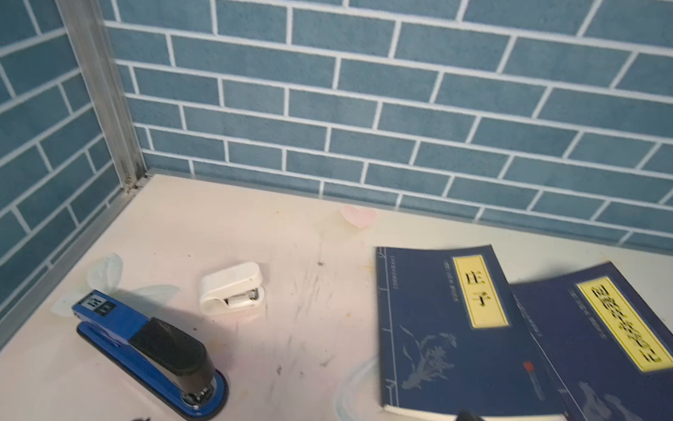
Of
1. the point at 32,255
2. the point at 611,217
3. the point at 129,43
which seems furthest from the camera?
the point at 611,217

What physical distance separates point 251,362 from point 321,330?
2.88 inches

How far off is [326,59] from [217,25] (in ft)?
0.451

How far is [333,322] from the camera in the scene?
0.312 meters

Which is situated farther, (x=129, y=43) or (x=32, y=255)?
(x=129, y=43)

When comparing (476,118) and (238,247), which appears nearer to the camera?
(238,247)

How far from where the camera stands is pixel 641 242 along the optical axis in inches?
20.18

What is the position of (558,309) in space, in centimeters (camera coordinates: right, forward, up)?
(23.2, 35.2, -10.0)

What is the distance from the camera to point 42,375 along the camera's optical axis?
0.229 meters

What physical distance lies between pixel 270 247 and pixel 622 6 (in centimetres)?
42.6

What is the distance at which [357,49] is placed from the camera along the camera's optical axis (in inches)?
15.65

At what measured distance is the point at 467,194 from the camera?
0.488m

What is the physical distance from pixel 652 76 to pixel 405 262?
322 millimetres

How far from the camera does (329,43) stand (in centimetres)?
39.5

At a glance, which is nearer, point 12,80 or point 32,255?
point 12,80

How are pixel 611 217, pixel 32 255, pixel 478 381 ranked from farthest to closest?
pixel 611 217 > pixel 32 255 > pixel 478 381

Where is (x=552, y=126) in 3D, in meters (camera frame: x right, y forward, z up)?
(0.261, 0.428, 0.093)

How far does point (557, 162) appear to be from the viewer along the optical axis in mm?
452

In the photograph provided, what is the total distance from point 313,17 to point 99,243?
35.0 cm

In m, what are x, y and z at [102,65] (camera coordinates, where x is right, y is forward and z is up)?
(-0.302, 0.395, 0.174)

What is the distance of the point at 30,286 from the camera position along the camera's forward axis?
33.3 cm

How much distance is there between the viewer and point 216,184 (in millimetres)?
455

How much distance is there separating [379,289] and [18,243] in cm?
40.6
